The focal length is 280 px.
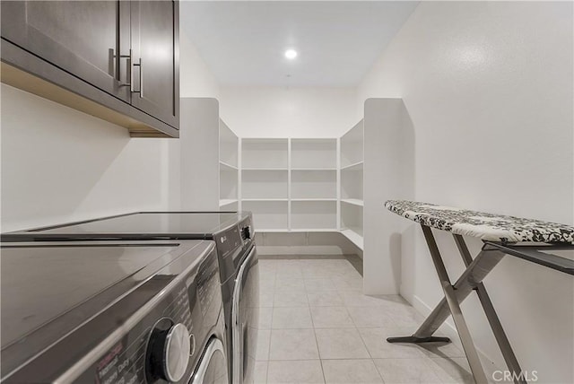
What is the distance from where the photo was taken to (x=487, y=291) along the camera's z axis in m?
1.55

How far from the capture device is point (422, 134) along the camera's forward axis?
7.41 ft

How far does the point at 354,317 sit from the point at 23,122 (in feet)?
7.47

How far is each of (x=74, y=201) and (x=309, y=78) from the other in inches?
129

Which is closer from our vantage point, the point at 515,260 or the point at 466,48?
the point at 515,260

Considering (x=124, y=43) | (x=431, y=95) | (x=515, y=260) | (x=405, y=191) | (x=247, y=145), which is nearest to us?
(x=124, y=43)

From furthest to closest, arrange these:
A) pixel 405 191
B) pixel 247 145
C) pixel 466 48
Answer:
pixel 247 145 → pixel 405 191 → pixel 466 48

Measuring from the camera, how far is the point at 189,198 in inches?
97.1

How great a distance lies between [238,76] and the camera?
375cm

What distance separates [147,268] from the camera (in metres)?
0.52

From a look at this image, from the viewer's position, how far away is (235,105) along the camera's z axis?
13.4 ft

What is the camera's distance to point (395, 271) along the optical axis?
264 centimetres

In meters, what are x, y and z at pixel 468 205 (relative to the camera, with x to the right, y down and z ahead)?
(1.13, 0.08, 1.73)

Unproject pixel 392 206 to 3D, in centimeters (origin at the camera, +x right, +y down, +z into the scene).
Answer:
(70, 10, 182)

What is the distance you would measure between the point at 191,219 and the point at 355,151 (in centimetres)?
320

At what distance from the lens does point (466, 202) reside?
5.72 feet

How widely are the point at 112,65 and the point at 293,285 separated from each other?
2.51m

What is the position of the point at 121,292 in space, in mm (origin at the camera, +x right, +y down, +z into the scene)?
(-238, 144, 398)

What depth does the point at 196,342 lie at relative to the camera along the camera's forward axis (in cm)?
49

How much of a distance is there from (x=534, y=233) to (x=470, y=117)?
0.99m

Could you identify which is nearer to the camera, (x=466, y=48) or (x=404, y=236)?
(x=466, y=48)

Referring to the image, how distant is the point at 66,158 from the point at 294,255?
3349 millimetres

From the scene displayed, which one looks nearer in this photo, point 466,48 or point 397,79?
point 466,48
